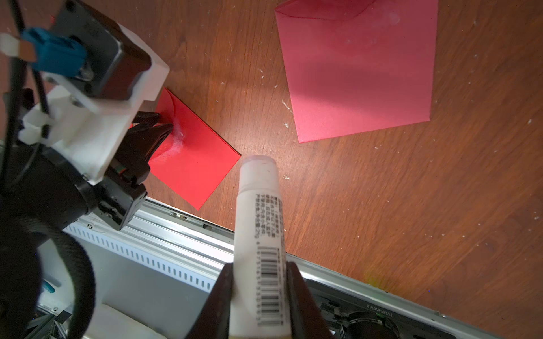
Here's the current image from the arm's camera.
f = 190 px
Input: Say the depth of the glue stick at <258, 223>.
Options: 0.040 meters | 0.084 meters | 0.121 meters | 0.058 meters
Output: 0.084 meters
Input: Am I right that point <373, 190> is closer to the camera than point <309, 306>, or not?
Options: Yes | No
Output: No
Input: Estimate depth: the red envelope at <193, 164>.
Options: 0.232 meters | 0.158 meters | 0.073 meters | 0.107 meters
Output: 0.232 meters
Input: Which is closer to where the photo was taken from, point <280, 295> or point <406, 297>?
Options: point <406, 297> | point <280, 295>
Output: point <280, 295>
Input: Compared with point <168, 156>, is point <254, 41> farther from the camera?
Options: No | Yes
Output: No
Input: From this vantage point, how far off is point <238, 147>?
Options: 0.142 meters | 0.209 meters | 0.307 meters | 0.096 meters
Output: 0.209 meters
